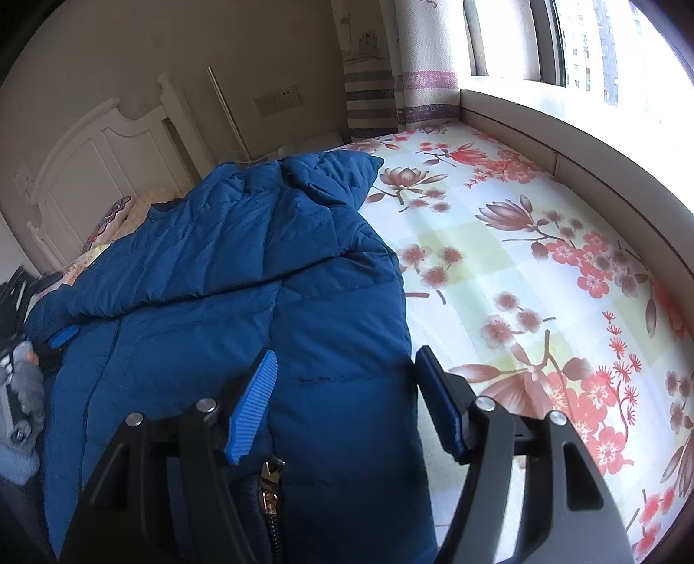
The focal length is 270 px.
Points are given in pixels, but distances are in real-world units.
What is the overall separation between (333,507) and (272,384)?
0.059m

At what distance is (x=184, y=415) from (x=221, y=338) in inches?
3.28

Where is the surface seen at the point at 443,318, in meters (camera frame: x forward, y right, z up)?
(0.147, 0.056, -0.019)

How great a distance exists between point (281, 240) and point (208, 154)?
3.415 feet

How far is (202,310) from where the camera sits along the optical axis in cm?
16.6

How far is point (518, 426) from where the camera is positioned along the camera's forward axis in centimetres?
6.5

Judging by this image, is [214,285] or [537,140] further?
[537,140]

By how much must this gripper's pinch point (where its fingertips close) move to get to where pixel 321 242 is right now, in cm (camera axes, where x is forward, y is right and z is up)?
(3.8, -1.7, 6.4)

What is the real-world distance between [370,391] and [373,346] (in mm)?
22

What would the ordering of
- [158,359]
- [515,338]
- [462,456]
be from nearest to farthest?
1. [462,456]
2. [515,338]
3. [158,359]

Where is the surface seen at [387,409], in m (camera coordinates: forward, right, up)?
(0.102, 0.017, -0.051)

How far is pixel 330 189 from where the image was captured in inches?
8.45

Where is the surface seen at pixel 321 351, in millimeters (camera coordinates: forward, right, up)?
(125, -12, -31)

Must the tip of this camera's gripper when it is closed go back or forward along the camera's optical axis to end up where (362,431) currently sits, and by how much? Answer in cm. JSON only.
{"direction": "back", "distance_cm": 3.2}

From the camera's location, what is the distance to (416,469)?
0.279ft

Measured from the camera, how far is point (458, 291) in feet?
0.511

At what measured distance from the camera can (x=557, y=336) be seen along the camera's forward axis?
4.57 inches

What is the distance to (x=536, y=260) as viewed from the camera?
15.4cm

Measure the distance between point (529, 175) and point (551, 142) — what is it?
0.053m

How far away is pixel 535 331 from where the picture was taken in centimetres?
12.3

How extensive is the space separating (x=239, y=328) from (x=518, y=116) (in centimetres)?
37.0

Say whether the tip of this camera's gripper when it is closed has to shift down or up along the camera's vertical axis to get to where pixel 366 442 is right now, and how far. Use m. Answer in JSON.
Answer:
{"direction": "down", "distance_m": 0.026}

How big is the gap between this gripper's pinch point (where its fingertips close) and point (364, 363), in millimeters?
14

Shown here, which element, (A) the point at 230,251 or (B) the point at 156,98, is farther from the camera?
(B) the point at 156,98

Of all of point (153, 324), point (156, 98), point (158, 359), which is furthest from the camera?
point (156, 98)

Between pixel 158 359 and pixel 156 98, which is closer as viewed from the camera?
pixel 158 359

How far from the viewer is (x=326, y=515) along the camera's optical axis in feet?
0.248
